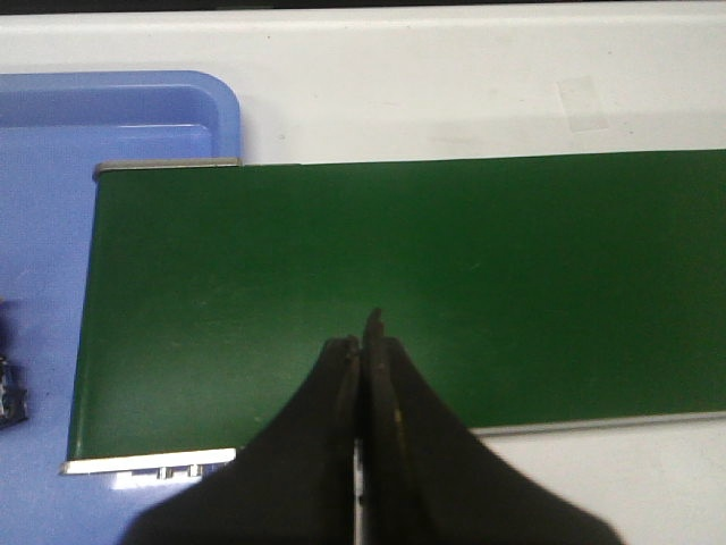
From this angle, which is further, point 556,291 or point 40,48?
point 40,48

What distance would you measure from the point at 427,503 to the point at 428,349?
21.9cm

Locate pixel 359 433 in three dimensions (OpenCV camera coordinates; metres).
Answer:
(-0.001, 0.036, 0.108)

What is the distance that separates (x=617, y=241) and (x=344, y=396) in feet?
0.853

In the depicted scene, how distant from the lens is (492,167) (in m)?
0.320

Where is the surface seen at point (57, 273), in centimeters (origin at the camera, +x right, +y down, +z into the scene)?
(-18.9, 1.6, 34.7)

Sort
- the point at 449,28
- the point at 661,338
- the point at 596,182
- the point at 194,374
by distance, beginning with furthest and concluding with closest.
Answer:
1. the point at 449,28
2. the point at 596,182
3. the point at 661,338
4. the point at 194,374

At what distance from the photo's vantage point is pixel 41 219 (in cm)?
35.8

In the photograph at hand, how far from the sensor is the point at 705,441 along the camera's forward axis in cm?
33.6

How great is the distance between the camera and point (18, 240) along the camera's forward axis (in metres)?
0.352

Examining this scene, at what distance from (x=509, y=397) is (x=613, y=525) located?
0.117 metres

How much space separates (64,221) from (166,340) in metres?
0.143

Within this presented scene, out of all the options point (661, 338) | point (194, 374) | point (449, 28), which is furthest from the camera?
point (449, 28)

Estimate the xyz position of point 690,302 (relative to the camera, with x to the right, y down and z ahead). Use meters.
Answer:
(0.173, 0.029, 0.297)

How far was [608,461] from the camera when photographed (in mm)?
330

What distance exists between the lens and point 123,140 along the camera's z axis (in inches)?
15.03

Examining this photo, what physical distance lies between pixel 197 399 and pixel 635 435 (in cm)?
25.6

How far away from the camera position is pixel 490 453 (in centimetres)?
7.4

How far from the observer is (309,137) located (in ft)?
1.291

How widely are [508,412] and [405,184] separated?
0.430ft

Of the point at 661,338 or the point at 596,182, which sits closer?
the point at 661,338

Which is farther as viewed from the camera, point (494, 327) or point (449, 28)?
point (449, 28)

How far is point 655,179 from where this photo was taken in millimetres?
324
